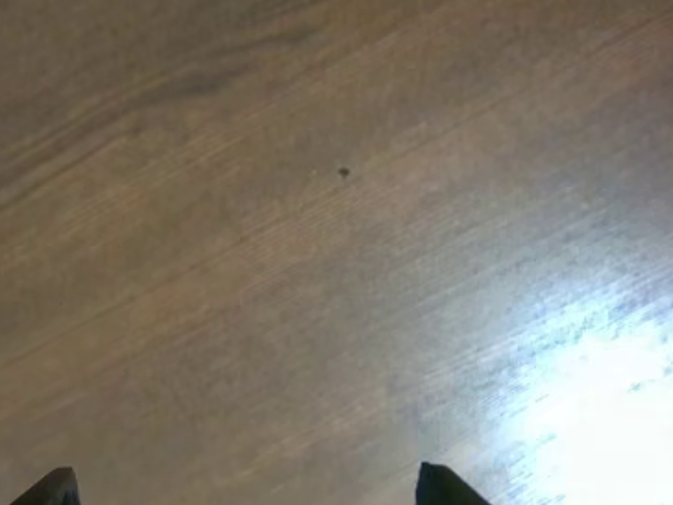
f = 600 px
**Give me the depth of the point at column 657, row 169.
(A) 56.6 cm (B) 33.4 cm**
B

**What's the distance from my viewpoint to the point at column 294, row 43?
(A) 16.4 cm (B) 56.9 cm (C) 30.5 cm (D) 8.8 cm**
C

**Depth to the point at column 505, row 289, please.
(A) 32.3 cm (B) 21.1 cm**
A

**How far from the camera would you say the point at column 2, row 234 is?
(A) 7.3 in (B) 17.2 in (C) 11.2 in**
C

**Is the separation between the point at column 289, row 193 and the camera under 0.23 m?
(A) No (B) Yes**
A

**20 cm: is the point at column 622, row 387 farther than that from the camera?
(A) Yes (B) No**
A

